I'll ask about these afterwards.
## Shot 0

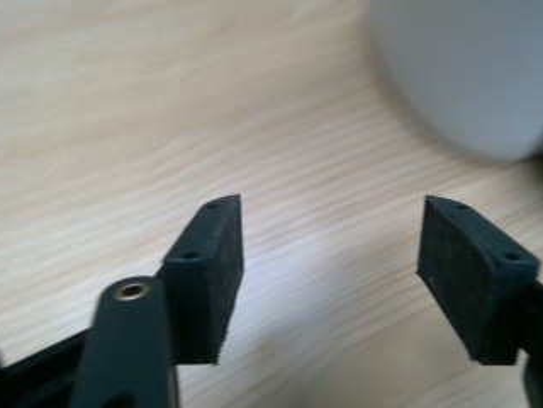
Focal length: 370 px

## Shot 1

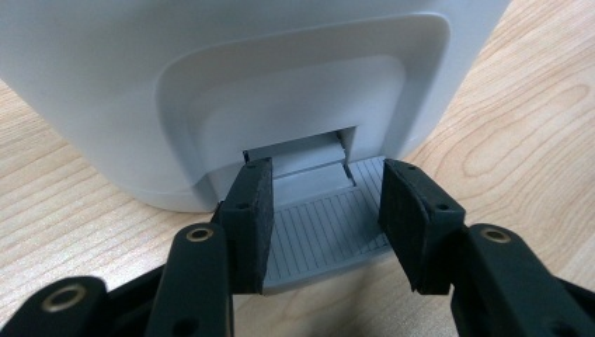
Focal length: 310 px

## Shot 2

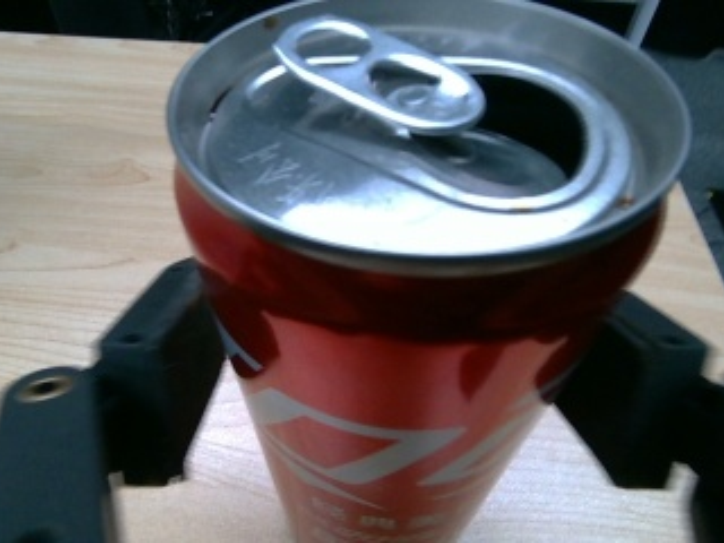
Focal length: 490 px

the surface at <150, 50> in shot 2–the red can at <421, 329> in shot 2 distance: 403 mm
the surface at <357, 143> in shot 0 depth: 241 mm
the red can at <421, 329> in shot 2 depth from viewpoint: 58 mm
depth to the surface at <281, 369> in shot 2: 69 mm
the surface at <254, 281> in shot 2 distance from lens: 60 mm
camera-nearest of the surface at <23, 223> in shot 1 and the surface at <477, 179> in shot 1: The surface at <23, 223> in shot 1
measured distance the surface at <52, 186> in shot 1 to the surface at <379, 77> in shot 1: 157 mm
